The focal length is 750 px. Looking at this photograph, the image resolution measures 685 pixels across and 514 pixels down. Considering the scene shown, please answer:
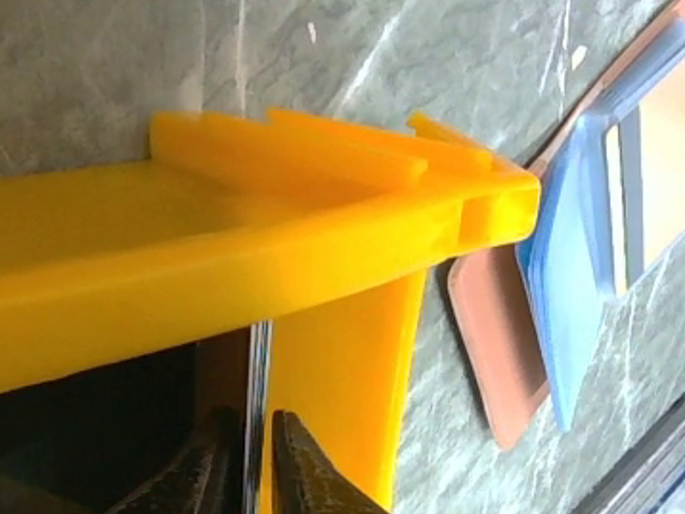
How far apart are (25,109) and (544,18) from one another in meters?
0.171

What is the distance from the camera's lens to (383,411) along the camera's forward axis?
165 mm

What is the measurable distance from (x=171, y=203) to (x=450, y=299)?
15.5 cm

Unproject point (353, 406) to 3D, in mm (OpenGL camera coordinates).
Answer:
(2, -33, -165)

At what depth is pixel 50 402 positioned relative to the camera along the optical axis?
0.494ft

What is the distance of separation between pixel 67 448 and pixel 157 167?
6.5 cm

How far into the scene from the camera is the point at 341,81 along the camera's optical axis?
0.623 feet

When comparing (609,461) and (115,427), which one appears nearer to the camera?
(115,427)

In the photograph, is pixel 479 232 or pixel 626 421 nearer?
pixel 479 232

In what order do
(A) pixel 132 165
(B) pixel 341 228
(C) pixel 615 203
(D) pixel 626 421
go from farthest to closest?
(D) pixel 626 421, (C) pixel 615 203, (A) pixel 132 165, (B) pixel 341 228

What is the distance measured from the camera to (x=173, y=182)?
0.133 meters

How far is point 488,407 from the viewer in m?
0.284

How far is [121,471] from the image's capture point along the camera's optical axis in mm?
171

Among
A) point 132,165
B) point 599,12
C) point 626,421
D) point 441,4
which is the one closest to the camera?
point 132,165

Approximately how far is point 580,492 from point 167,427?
1.015 ft

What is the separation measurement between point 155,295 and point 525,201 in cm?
6.2

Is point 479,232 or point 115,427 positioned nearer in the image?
point 479,232

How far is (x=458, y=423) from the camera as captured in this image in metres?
0.289

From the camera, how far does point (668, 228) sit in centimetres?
33.5

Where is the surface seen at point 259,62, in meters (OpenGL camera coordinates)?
(-0.019, 0.043, -0.170)

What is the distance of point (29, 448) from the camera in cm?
15.0

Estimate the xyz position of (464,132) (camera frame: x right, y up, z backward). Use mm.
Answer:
(36, 37, -234)

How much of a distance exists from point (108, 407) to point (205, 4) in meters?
0.089
